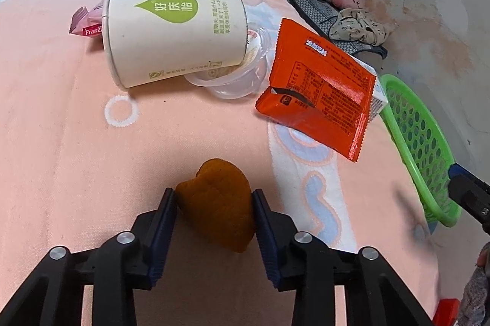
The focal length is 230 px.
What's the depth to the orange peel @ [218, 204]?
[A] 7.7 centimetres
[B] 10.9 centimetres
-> B
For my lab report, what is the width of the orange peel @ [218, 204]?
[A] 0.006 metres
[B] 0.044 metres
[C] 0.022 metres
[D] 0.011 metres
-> B
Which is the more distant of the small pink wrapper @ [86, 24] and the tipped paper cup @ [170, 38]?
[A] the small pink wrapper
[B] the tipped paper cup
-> A
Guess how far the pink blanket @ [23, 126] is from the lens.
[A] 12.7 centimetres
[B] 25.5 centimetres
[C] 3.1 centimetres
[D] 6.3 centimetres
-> A
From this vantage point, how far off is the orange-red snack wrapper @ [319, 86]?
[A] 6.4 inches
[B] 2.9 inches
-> A
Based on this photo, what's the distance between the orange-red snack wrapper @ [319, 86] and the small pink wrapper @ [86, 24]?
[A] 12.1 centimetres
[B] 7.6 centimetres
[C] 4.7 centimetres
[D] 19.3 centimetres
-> D
